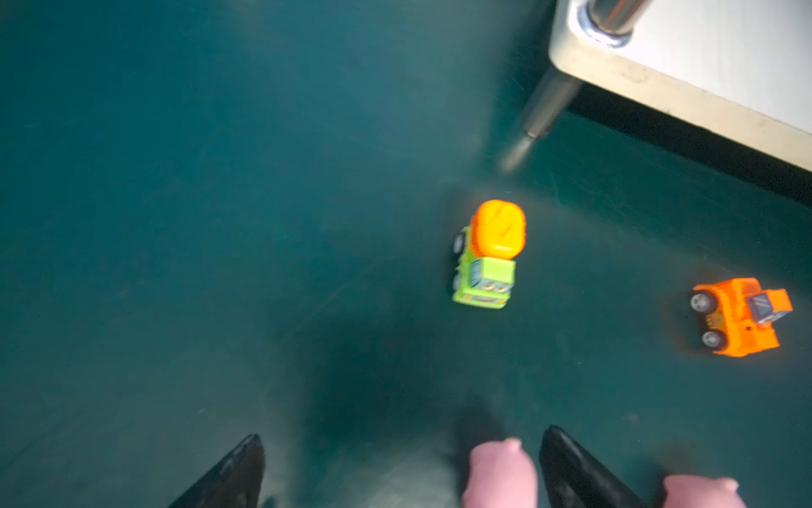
[request] If the photo were mistakenly rotated 180 degrees and then flipped left-to-right, which side of centre would the small orange plastic toy car at pixel x=728, y=335 be on, left or right?
[reply] Right.
[request] To get the small orange plastic toy car at pixel x=728, y=335 more centred, should the arm rotate the camera a bit right?
[reply] Yes.
